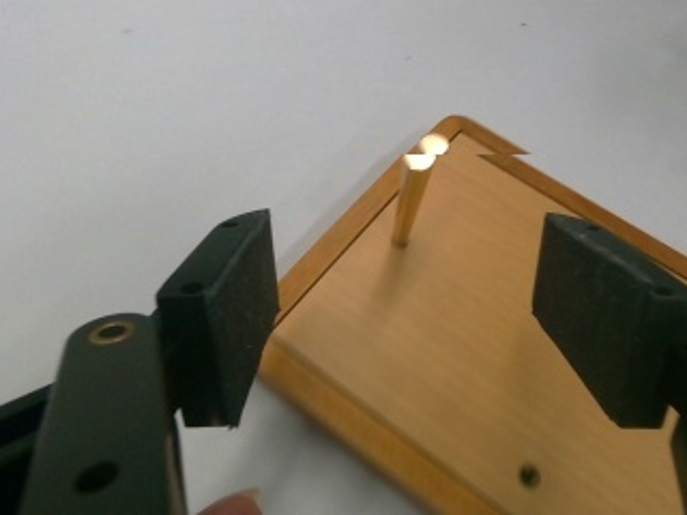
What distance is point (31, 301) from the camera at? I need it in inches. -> 6.1
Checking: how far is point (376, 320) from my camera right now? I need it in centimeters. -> 13.1
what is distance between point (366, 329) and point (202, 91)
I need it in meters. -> 0.141
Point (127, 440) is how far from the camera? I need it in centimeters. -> 5.3
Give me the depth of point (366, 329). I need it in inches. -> 5.1
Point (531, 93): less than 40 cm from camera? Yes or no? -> yes
